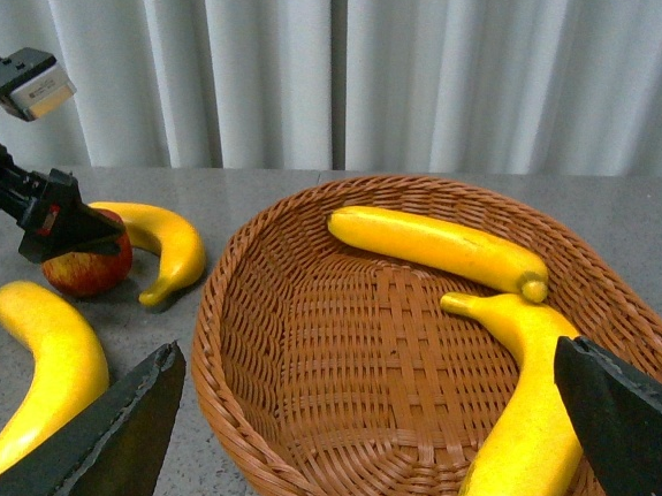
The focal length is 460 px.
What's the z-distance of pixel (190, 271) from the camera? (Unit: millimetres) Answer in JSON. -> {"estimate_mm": 381}
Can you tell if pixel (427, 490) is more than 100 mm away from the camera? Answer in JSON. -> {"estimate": true}
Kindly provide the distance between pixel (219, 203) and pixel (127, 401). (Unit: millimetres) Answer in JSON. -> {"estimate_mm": 492}
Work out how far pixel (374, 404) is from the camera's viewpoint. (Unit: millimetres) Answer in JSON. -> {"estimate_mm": 278}
